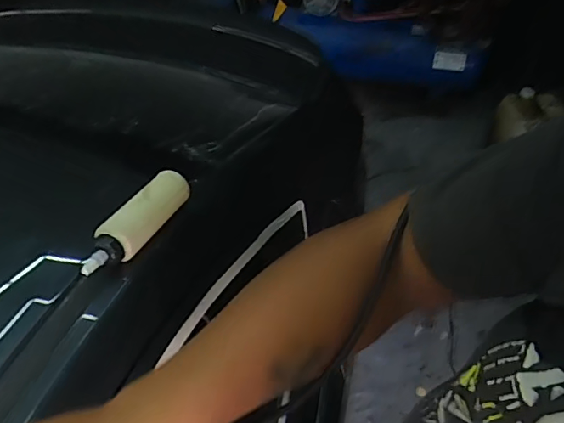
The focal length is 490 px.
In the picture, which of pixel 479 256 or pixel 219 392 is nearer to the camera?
pixel 219 392

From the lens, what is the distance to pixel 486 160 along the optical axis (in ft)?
1.134

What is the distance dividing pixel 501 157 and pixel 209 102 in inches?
51.35

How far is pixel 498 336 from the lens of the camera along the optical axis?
382mm

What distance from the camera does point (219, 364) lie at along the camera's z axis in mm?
333

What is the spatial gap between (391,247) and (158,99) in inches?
54.27

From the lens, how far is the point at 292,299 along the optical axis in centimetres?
36.5

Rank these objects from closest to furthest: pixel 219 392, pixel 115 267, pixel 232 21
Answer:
pixel 219 392, pixel 115 267, pixel 232 21

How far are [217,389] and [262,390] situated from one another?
0.099 ft

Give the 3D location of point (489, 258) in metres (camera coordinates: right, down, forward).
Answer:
(0.151, 0.034, 0.358)

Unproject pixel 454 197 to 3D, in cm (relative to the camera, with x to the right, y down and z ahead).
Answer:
(12.3, -1.0, 35.1)

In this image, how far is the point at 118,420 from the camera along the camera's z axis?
0.301 meters

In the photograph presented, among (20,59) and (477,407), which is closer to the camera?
(477,407)

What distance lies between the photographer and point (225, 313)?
358 mm

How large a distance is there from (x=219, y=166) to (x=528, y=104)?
219.8 centimetres

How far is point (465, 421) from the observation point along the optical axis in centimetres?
35.4

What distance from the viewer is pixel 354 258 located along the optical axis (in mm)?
376

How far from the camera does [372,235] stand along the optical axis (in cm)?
38.3

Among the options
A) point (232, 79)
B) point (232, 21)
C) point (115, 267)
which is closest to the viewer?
point (115, 267)

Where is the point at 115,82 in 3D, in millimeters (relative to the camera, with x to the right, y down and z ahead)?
(-528, -409, 1562)

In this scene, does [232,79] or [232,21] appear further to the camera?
[232,21]

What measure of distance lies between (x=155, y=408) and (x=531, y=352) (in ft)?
0.766

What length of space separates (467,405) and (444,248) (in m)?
0.113
